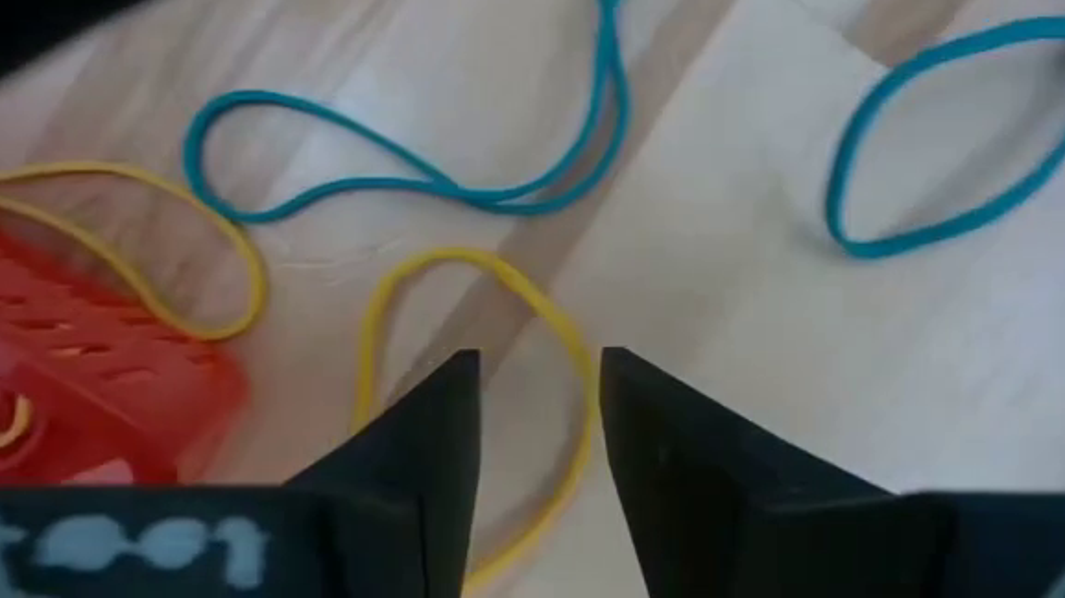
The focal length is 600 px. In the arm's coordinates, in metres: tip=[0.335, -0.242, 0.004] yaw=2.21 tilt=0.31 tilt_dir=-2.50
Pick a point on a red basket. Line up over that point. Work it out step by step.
Red basket: at (50, 327)
Where the gripper would land: (543, 366)
Gap right in the image ~ -0.080 m
Gap up in the image ~ 0.012 m
Image right, in the arm's axes = (cos(yaw), sin(yaw)) = (cos(2.21), sin(2.21)) = (-0.597, 0.803)
Image up, in the arm's axes = (-sin(yaw), cos(yaw)) = (-0.803, -0.597)
Move = gap right * image right + gap up * image up = -0.080 * (-0.597, 0.803) + 0.012 * (-0.803, -0.597) = (0.038, -0.071) m
Target = tip + move = (0.335, -0.242) + (0.038, -0.071) = (0.373, -0.313) m
Distance to move = sqrt(0.038**2 + (-0.071)**2) = 0.081 m
Lined up before the move (within 0.02 m)? 0.081 >= 0.02, so no
